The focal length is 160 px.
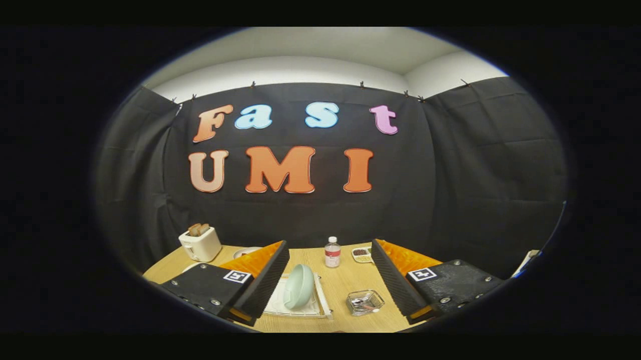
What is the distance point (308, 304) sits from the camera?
0.359m

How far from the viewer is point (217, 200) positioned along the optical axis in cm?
74.6

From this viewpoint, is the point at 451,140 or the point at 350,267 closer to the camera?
the point at 350,267

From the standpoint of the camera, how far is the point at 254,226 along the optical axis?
78.3 cm

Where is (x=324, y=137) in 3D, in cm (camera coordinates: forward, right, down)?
(78.5, -0.5, -28.2)

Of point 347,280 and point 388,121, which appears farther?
point 388,121

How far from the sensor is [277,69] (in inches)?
32.07

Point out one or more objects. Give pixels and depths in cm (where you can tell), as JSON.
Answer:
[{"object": "white toaster", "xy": [200, 243], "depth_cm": 47.6}, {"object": "small clear basket", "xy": [365, 302]}, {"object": "pale green plate", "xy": [299, 285]}, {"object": "white plate", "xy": [246, 251]}, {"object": "white dish rack", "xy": [320, 299], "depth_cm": 33.9}, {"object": "small water bottle", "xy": [332, 252]}]

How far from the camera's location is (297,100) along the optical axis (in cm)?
74.9

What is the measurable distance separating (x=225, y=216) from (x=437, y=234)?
50.89 inches

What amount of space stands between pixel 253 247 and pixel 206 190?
0.439 metres

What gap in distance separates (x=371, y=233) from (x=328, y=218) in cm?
26.9

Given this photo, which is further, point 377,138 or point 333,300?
point 377,138

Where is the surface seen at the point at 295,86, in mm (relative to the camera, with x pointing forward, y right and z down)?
(739, -167, -635)

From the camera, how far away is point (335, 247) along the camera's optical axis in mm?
566

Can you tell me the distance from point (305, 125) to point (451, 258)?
1.262m

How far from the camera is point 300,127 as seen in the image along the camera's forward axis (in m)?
0.766

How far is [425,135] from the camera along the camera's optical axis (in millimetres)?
855
